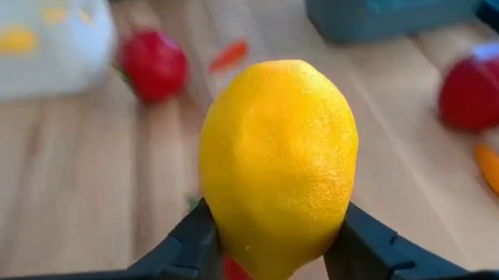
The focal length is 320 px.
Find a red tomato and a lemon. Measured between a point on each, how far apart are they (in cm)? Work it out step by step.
Red tomato: pixel (154, 64), depth ≈ 28.1 cm
Lemon: pixel (279, 142), depth ≈ 7.7 cm
Offset across the image ≈ 12.0 cm
Depth offset = 28.1 − 7.7 = 20.4 cm
Total distance = √(offset across the image² + depth offset²) = √(12.0² + 20.4²) = 23.7 cm
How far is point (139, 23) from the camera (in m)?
0.417
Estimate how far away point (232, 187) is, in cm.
7.9
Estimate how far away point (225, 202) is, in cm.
8.1
